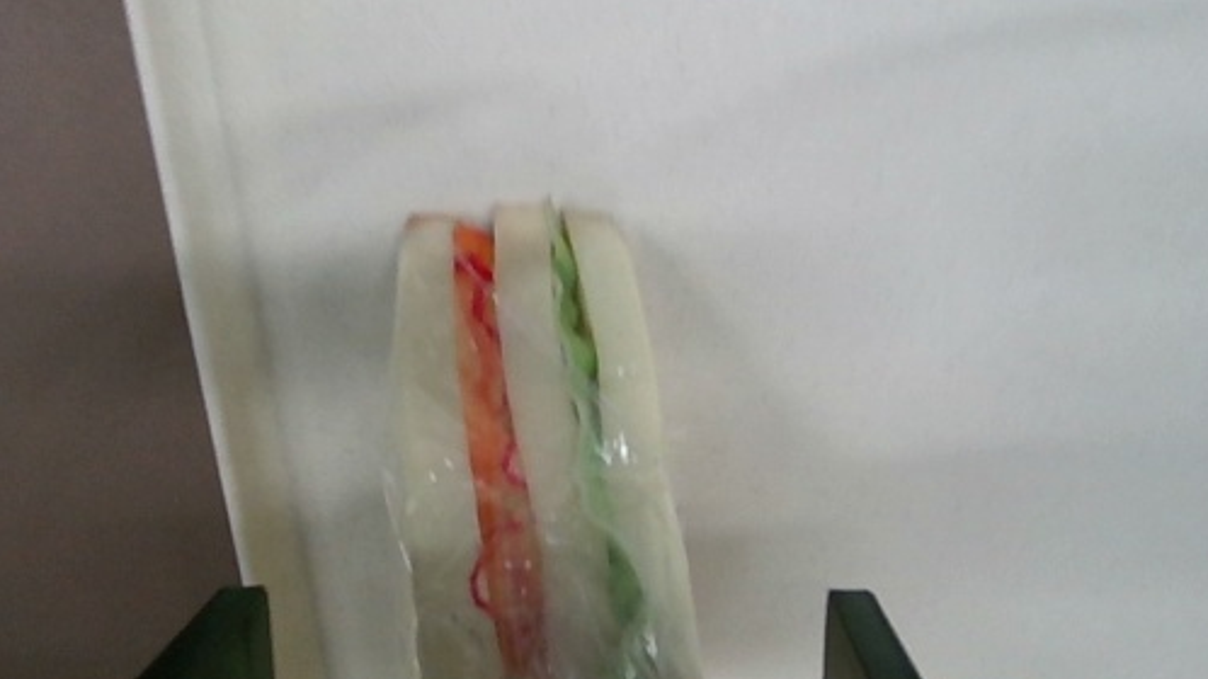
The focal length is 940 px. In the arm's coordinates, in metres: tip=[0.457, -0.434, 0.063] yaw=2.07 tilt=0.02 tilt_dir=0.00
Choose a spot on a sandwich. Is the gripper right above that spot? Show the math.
Sandwich: at (534, 556)
Where the gripper would land: (555, 602)
Gap right in the image: about -0.003 m
Gap up in the image: about 0.012 m
Image right, in the arm's axes = (cos(yaw), sin(yaw)) = (cos(2.07), sin(2.07)) = (-0.479, 0.878)
Image up, in the arm's axes = (-sin(yaw), cos(yaw)) = (-0.878, -0.479)
Move = gap right * image right + gap up * image up = -0.003 * (-0.479, 0.878) + 0.012 * (-0.878, -0.479) = (-0.009, -0.008) m
Goal = tip + move = (0.457, -0.434) + (-0.009, -0.008) = (0.448, -0.442) m
Distance to move = sqrt((-0.009)^2 + (-0.008)^2) = 0.012 m
Lined up (within 0.02 m)? 0.012 < 0.02, so yes
